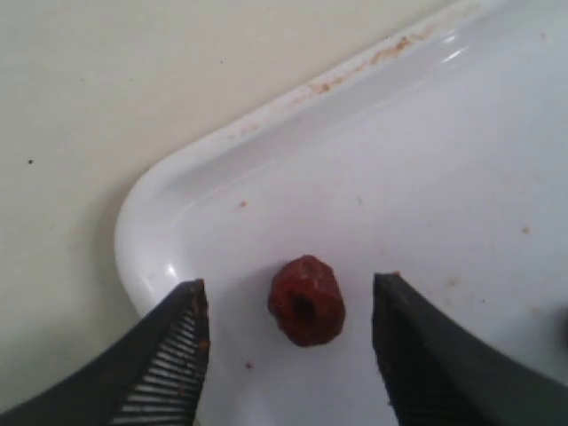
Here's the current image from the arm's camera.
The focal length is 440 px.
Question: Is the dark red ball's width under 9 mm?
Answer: No.

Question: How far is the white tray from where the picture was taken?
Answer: In camera coordinates, the white tray has a depth of 146 mm.

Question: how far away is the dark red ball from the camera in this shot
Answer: The dark red ball lies at roughly 131 mm from the camera.

